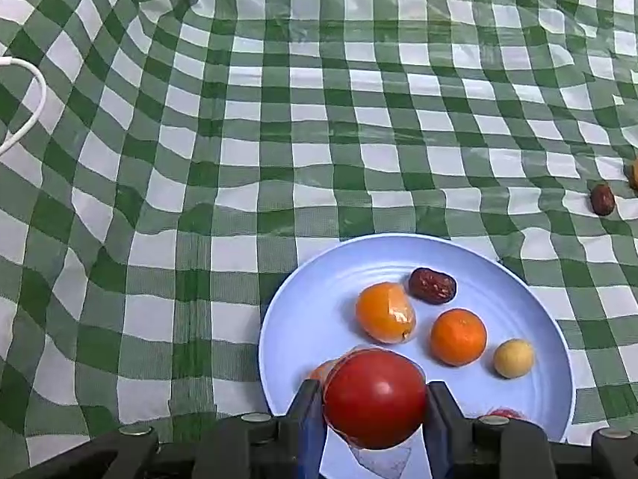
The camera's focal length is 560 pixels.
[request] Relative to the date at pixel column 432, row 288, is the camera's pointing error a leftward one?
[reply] yes
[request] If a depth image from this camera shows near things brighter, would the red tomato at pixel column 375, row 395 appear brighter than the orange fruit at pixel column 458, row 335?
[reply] yes
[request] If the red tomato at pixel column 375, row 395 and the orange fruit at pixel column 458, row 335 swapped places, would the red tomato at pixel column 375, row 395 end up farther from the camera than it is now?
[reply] yes
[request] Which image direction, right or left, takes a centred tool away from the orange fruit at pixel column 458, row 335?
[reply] left
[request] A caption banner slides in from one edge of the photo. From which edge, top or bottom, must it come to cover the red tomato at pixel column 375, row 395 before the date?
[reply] bottom
